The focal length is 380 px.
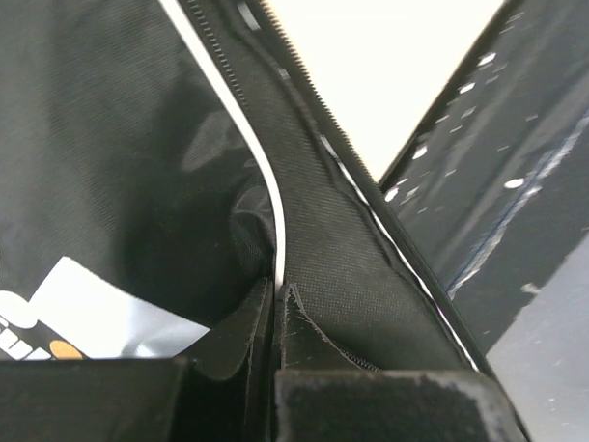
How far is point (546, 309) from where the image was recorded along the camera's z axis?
0.695ft

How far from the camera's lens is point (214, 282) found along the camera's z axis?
16.8 cm

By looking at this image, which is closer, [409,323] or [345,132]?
[345,132]

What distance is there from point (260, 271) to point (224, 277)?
16mm

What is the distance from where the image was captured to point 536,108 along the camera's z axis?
0.567 ft

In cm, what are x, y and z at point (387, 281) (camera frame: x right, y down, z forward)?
(4.5, 2.9, 18.3)

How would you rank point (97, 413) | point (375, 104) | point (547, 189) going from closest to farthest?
point (97, 413)
point (375, 104)
point (547, 189)

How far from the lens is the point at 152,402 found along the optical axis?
0.031 m

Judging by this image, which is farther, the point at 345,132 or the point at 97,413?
the point at 345,132

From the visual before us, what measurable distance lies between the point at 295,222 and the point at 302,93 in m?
0.054

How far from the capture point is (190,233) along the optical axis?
0.162 meters

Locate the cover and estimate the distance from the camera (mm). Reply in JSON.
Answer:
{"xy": [98, 135], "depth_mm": 144}

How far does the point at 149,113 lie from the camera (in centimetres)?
14.5

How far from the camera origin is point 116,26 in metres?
0.134

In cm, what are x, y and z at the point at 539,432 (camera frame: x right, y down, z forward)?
(16.6, 14.3, 24.9)

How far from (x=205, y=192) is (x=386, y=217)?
0.274 feet

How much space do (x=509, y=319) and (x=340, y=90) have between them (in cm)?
15.9

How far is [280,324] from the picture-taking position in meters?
0.097
